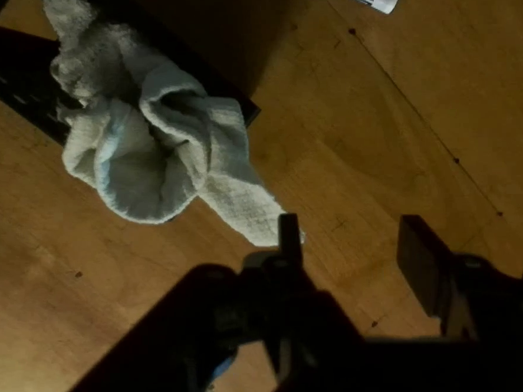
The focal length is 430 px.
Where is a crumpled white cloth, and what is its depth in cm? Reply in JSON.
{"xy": [147, 162], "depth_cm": 23.0}
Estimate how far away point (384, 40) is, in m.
0.35
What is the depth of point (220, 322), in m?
0.11
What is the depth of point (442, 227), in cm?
39.3
